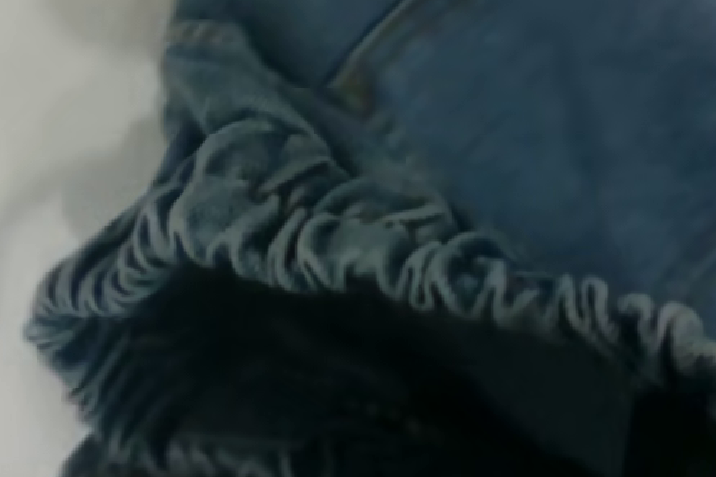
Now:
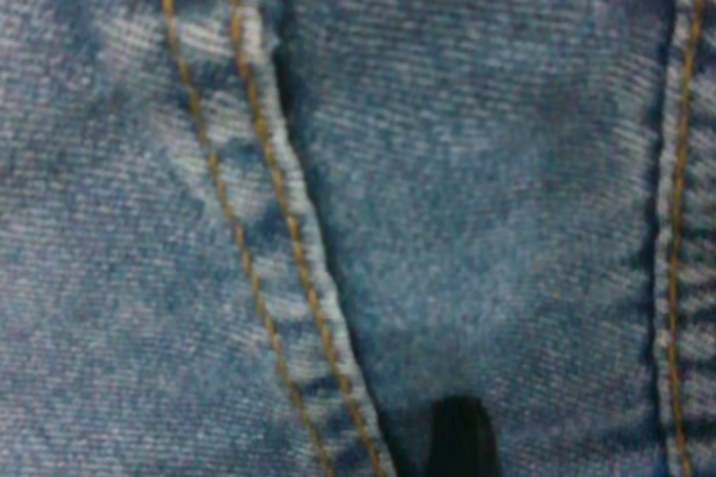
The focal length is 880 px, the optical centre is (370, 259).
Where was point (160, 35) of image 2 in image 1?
out of view
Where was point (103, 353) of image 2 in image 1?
out of view
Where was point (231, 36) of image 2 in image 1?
out of view
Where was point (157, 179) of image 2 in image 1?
out of view
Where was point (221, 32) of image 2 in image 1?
out of view
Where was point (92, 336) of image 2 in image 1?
out of view
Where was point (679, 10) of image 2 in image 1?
out of view
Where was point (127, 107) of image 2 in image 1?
out of view
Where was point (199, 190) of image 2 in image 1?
out of view
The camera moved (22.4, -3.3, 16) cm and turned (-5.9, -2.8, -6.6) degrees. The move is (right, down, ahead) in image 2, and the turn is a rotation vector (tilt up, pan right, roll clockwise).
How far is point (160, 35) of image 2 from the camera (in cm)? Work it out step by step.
In image 1: out of view, so can't triangulate
Estimated depth ≈ 10.5 cm
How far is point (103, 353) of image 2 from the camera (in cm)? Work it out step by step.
In image 1: out of view, so can't triangulate
Estimated depth ≈ 11.8 cm
